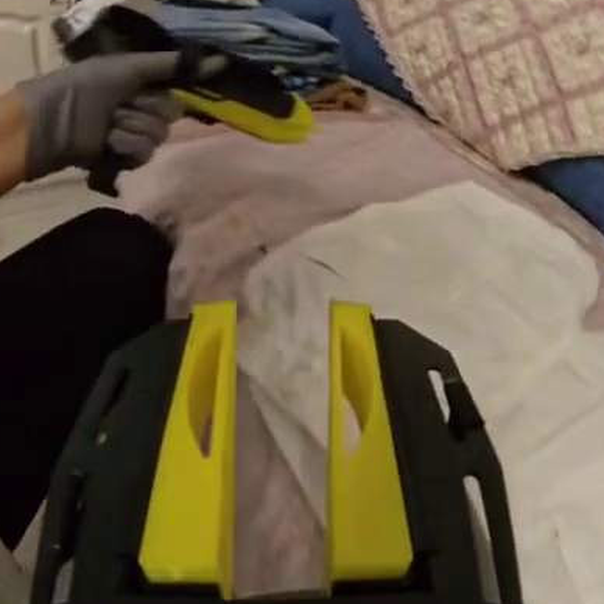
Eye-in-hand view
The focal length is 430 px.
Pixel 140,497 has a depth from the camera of 66 mm.
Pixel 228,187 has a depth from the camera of 578 mm.
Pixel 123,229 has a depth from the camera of 458 mm.
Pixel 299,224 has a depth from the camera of 527 mm.
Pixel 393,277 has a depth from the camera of 476 mm.
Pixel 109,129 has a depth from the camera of 295 mm.
